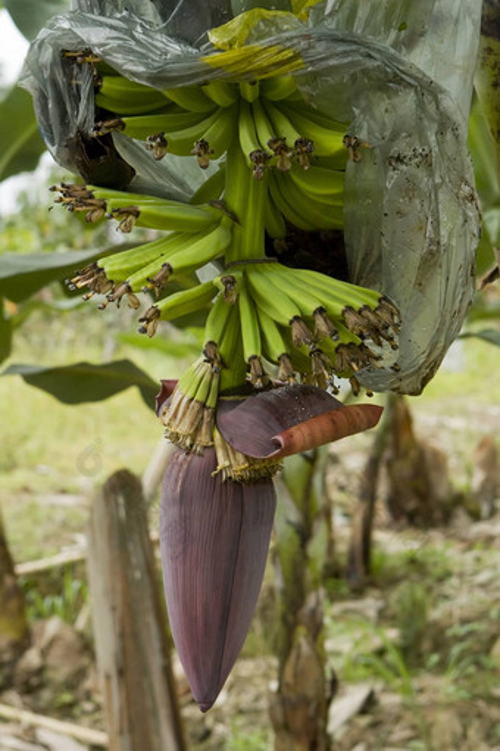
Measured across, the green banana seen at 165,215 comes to 0.03 m.
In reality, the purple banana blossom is 0.11 m wide.
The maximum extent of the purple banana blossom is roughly 0.32 m.
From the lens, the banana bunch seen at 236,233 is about 1.30 m away.
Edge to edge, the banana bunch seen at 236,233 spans 0.29 m.
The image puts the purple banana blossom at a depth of 1.23 m.
